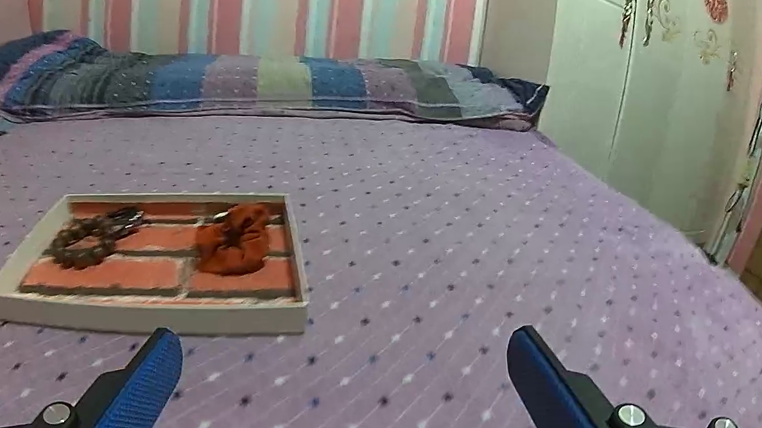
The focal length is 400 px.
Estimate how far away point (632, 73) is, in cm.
117.8
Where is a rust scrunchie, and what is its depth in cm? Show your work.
Pixel: (235, 244)
Opposite edges: (196, 239), (268, 239)
Size in pixels = 268 − 196 = 72 px
Real size ≈ 7.9 cm
Distance from the camera = focal length × real size ÷ size in pixels = 400 × 7.9 ÷ 72 = 43.9 cm
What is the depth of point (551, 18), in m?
1.125
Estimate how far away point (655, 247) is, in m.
0.553
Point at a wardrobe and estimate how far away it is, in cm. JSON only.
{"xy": [646, 36], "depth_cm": 111.0}
